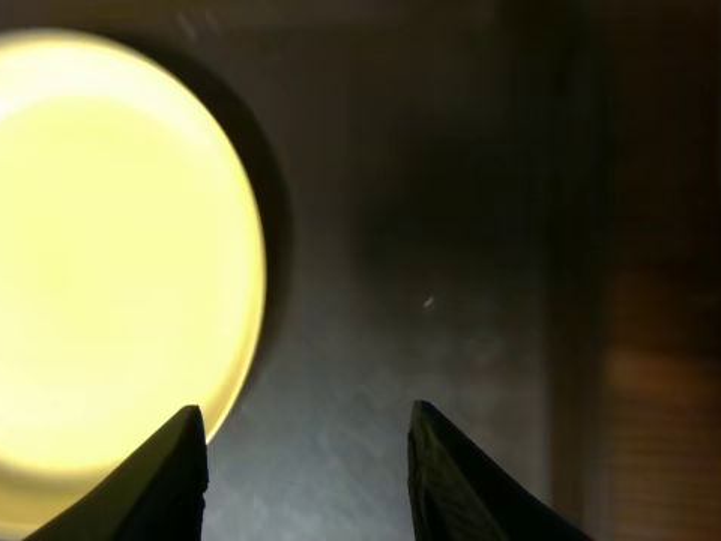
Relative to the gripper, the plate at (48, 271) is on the left.
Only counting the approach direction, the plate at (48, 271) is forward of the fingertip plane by 115 millimetres.
